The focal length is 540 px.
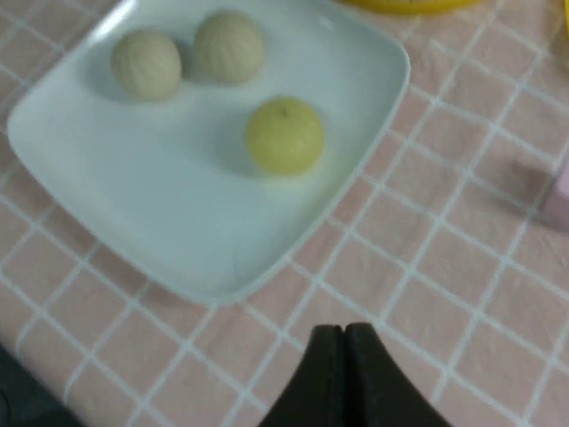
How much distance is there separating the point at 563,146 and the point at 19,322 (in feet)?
1.311

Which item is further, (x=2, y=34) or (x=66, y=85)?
(x=2, y=34)

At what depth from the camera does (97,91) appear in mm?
445

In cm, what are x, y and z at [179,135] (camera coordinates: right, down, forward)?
(-8.0, -6.0, 42.6)

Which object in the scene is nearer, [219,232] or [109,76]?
[219,232]

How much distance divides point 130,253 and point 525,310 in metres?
0.264

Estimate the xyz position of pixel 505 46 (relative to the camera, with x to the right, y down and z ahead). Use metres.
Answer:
(0.173, -0.131, 0.423)

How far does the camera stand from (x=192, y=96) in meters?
0.439

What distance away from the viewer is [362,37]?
0.425 meters

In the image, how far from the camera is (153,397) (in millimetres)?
355

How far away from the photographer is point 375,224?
1.246 ft

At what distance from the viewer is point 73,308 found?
389 mm

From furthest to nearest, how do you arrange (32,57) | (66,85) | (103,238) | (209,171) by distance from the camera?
(32,57) > (66,85) > (209,171) > (103,238)

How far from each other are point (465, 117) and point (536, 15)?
4.41 inches

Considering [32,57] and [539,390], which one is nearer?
[539,390]

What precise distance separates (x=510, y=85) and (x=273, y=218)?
0.207 metres

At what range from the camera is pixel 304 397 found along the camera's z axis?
8.4cm

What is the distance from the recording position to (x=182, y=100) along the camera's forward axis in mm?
439

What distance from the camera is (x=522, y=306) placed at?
0.339 m

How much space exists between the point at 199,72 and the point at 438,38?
194 millimetres

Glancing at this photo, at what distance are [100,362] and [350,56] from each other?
289mm

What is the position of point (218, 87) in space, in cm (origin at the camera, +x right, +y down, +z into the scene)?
(-5.2, -10.0, 44.0)

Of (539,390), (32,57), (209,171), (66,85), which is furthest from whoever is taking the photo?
(32,57)
